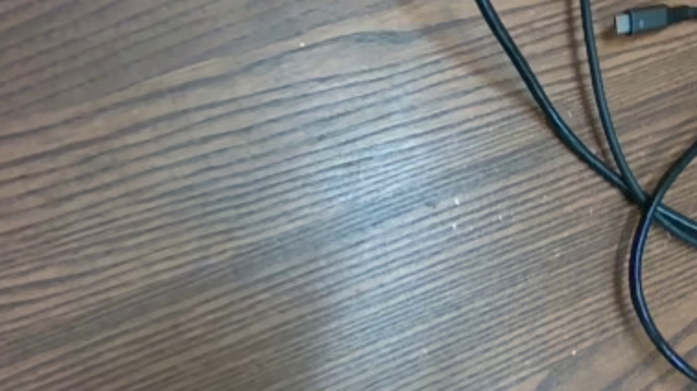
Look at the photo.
What's the depth of the spot at <484, 225> in this frame? -> Roughly 24.3 centimeters
How far is it from the spot at <594, 338> over to the spot at <305, 107>? -> Roughly 15.3 centimeters
Estimate the camera's range to the spot at <485, 364>. -> Roughly 23.4 centimeters
How far is the spot at <506, 30> from where the picture was taken? -> Roughly 24.4 centimeters
depth of the spot at <336, 260> -> Roughly 23.6 centimeters
Depth to the spot at <275, 340>, please. -> Roughly 23.0 centimeters
Kindly provide the distance between the spot at <506, 30> and the spot at <484, 225>. -> Roughly 8.1 centimeters
